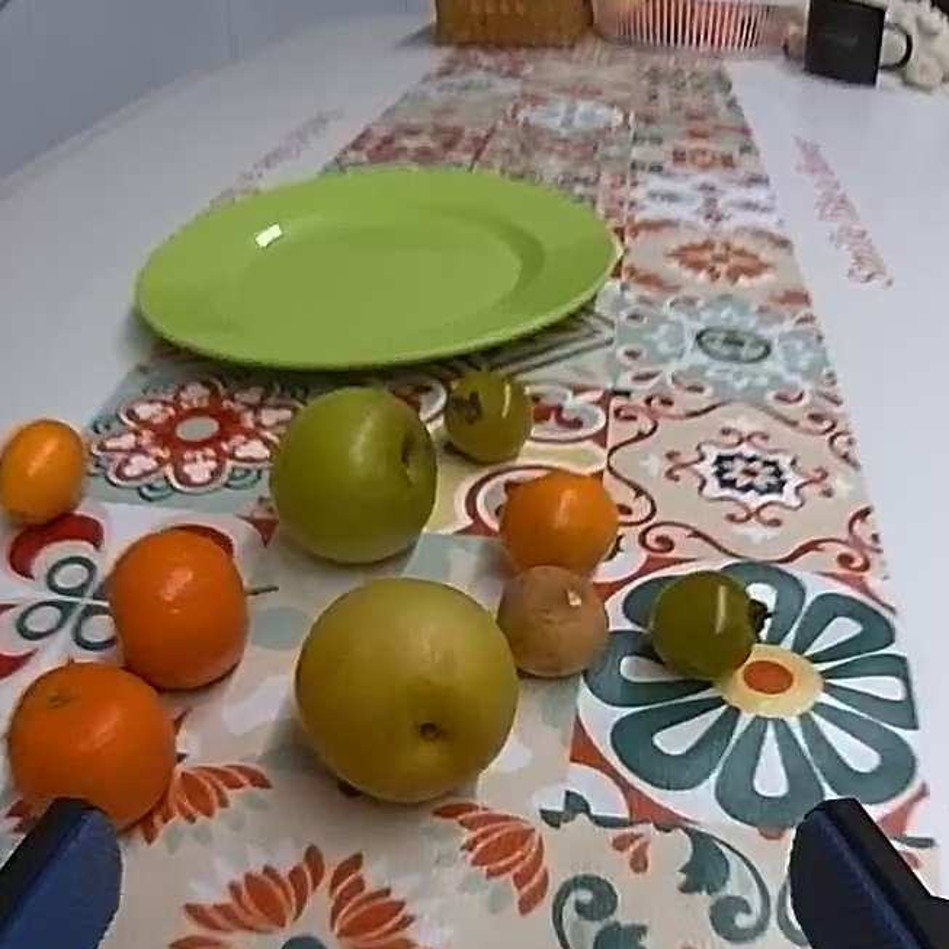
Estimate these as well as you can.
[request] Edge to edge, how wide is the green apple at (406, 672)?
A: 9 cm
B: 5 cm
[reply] B
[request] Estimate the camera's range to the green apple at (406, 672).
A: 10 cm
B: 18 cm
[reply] B
